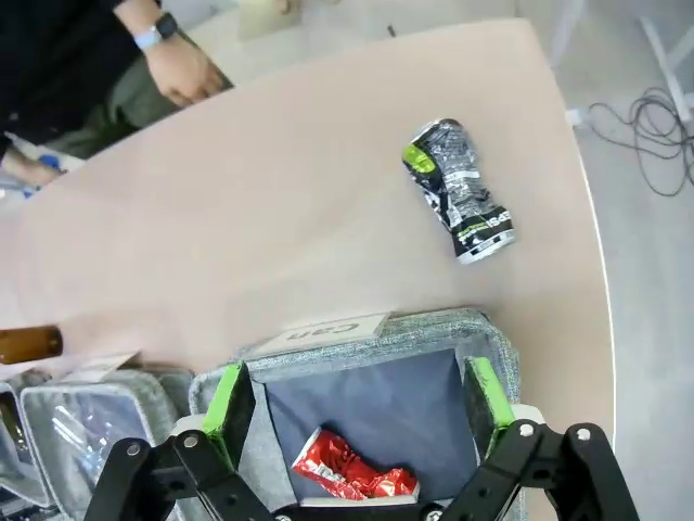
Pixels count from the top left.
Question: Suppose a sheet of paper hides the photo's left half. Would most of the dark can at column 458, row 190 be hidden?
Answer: no

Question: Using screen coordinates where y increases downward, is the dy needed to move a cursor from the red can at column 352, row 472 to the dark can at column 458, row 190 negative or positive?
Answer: negative

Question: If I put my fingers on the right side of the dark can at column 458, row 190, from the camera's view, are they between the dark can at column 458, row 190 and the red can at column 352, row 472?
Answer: no

